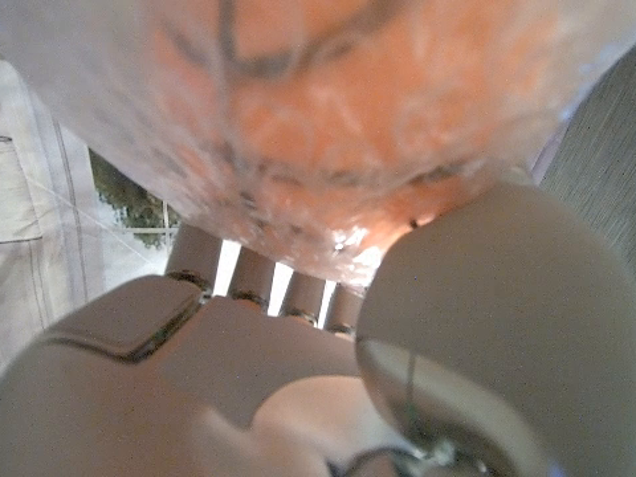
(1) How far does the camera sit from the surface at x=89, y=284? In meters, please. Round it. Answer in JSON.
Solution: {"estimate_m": 0.36}
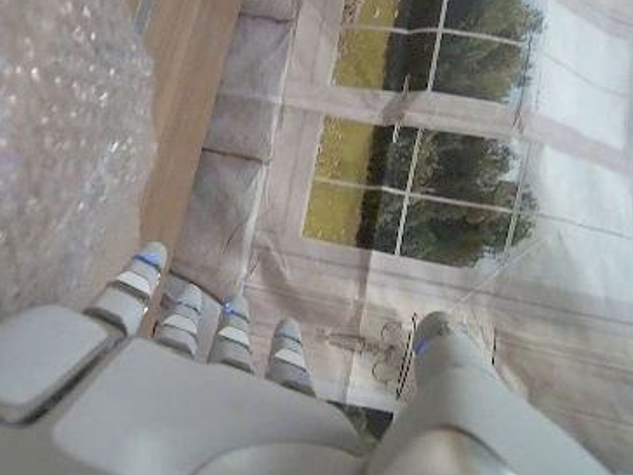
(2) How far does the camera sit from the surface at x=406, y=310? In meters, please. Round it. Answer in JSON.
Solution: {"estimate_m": 0.51}
